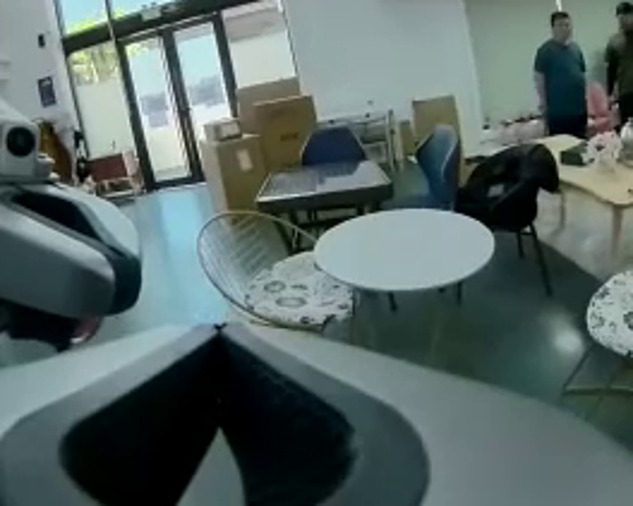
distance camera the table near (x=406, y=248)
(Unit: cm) 108.5 cm
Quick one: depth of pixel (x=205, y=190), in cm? 490.7 cm
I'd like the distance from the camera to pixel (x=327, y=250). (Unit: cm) 113.6 cm
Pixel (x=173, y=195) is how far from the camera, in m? 4.850 m
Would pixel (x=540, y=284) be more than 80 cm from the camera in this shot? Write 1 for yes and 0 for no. 1
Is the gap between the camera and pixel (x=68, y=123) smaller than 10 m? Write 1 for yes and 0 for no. 1
